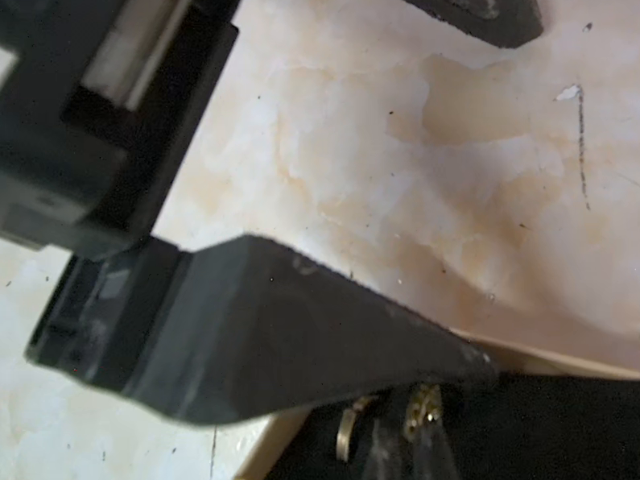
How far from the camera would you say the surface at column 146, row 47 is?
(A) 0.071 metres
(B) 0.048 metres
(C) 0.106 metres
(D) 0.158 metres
(A) 0.071 metres
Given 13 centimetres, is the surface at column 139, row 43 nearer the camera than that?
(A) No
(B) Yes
(B) Yes
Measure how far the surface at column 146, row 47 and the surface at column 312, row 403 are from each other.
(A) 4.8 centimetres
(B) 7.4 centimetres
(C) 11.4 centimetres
(A) 4.8 centimetres
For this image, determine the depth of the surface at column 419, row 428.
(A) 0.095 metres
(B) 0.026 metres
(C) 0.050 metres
(A) 0.095 metres
